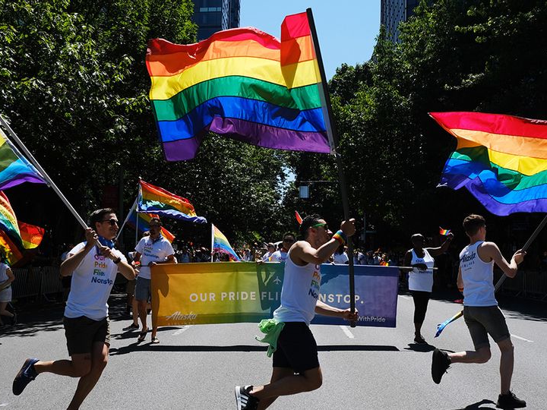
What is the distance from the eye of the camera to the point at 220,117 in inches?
278

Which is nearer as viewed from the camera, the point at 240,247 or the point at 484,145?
the point at 484,145

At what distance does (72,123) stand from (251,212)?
2555 centimetres

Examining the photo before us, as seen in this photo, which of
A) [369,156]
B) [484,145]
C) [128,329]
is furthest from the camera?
[369,156]

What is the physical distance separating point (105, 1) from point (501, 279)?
867 inches

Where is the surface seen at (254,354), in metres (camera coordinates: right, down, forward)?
(-0.28, 2.17, 9.28)

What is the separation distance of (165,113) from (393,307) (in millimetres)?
5950

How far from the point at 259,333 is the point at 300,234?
679 centimetres

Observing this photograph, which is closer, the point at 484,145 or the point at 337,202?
the point at 484,145

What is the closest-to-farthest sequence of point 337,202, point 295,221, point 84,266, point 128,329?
point 84,266 → point 128,329 → point 337,202 → point 295,221

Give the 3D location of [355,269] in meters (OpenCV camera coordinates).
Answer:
(1.42, 1.12, 11.02)

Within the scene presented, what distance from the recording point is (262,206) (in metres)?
41.9

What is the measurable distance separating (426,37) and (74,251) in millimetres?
27958

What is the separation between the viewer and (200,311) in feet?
36.0

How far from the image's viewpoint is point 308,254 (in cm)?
490

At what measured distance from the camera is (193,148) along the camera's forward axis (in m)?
7.14

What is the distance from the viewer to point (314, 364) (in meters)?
4.80

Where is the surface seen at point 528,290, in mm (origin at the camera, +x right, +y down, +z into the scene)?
(9834, 3298, 24681)

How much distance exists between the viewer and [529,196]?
8094 millimetres

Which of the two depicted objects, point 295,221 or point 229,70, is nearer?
point 229,70

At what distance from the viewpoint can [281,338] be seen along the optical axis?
4930 millimetres

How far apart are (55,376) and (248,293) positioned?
4139 millimetres

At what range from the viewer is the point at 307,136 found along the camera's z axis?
6624mm
